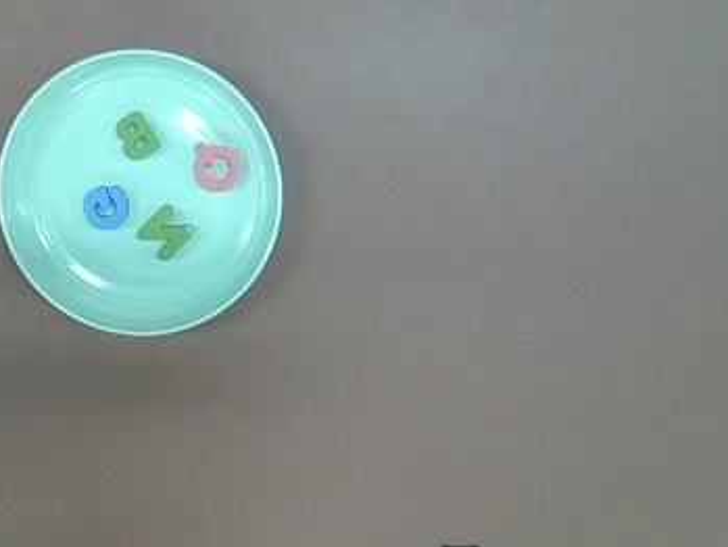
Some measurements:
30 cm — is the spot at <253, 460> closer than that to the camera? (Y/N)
N
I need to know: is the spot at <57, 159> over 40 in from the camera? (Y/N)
N
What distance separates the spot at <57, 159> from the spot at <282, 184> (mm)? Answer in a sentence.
The distance from the spot at <57, 159> to the spot at <282, 184> is 162 mm.
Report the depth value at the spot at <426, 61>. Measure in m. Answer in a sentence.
The z-distance from the camera to the spot at <426, 61> is 0.577 m.
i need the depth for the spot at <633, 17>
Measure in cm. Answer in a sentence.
The spot at <633, 17> lies at roughly 58.9 cm from the camera.
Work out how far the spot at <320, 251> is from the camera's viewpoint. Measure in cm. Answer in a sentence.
In camera coordinates, the spot at <320, 251> has a depth of 59.0 cm.
